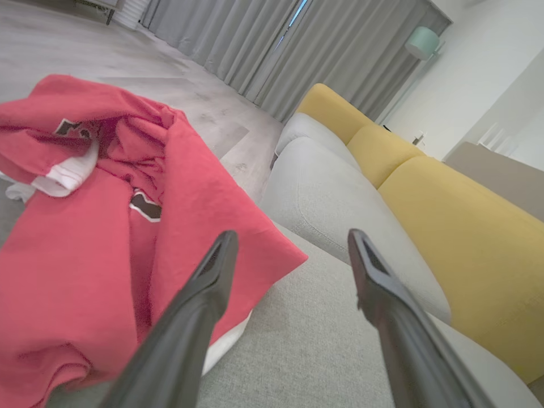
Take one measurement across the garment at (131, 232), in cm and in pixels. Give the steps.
Real size ≈ 18.7 cm
Opposite edges: (105, 380), (155, 102)
Size in pixels = √((155 − 105)² + (380 − 102)²) = 282 px
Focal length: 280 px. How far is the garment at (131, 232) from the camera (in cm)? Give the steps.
Depth = focal length × real size ÷ size in pixels = 280 × 18.7 ÷ 282 = 18.6 cm
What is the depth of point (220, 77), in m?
3.290
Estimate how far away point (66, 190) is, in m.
0.173
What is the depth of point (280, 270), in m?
0.243
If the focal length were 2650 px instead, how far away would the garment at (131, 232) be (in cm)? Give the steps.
Depth = focal length × real size ÷ size in pixels = 2650 × 18.7 ÷ 282 = 175.7 cm
